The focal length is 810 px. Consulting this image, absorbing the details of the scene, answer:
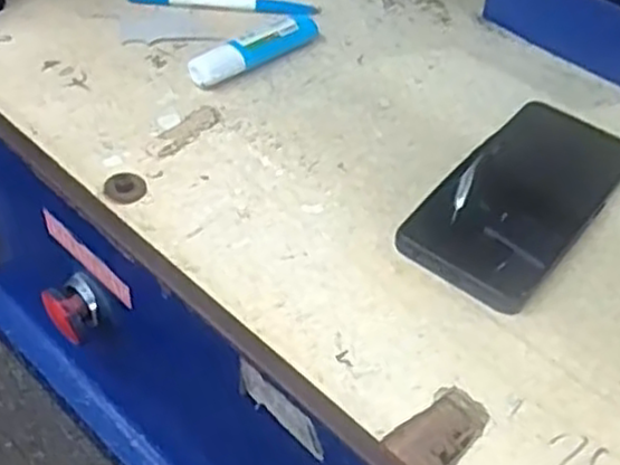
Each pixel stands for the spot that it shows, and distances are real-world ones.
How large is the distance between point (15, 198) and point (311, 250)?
23.0 cm

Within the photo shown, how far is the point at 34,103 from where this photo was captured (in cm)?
49.0

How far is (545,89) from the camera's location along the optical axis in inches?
21.67

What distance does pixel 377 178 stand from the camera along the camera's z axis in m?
0.479

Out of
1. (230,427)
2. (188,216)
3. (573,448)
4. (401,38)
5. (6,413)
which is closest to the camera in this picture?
(573,448)

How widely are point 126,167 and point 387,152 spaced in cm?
15.6

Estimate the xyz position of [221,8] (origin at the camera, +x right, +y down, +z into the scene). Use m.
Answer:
(-0.064, -0.163, 0.591)

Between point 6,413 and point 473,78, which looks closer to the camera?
point 473,78

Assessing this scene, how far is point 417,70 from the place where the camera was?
56.2 cm

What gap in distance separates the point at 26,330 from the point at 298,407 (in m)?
0.314

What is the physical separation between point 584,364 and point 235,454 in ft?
0.740

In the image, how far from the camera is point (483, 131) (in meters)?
0.512

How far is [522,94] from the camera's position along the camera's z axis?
0.540m

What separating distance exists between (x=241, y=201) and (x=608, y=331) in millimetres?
202

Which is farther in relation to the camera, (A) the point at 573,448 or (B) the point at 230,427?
(B) the point at 230,427

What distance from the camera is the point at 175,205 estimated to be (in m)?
0.444

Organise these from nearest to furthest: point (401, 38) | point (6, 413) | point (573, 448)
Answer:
point (573, 448)
point (401, 38)
point (6, 413)

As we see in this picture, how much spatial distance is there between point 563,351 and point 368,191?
0.456 feet

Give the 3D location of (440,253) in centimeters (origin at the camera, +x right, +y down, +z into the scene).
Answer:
(6.9, 1.1, 43.5)

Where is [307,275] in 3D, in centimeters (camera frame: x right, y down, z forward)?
(-0.1, 2.2, 42.2)

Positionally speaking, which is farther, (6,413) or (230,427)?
(6,413)

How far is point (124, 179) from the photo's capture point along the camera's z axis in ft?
1.487

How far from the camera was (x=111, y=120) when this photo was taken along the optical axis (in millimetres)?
490
